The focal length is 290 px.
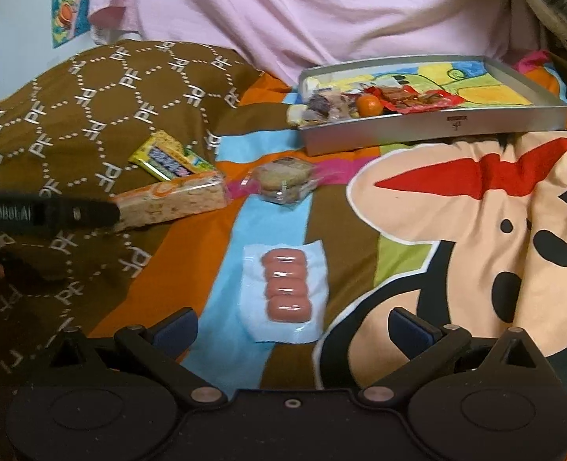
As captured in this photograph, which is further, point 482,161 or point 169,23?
point 169,23

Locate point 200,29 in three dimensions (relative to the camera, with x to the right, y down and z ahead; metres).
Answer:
(-0.156, -0.369, 0.435)

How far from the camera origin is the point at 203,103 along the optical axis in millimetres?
359

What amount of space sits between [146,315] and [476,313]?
242mm

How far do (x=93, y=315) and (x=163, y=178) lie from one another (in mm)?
177

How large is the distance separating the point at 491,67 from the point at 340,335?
516 mm

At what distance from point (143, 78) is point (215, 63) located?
11.6 centimetres

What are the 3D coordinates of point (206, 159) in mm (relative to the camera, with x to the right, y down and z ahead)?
(-92, -85, 340)

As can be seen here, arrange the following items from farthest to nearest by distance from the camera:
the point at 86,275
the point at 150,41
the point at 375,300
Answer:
the point at 150,41 → the point at 86,275 → the point at 375,300

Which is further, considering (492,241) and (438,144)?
(438,144)

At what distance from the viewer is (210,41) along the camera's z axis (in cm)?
44.3

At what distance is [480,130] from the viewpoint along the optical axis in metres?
0.256

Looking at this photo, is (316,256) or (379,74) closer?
(316,256)

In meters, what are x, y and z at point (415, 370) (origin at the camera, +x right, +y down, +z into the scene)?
(0.033, 0.035, 0.062)

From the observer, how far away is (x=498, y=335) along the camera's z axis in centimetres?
15.1

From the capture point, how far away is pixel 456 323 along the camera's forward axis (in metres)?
0.169

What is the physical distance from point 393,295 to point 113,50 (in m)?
0.512

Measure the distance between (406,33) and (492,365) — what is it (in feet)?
1.773

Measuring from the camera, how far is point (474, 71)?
37.9 cm

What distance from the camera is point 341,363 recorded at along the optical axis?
0.159m

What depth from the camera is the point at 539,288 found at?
140mm

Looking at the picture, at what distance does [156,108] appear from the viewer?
1.120 ft

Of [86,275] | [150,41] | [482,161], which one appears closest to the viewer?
[86,275]
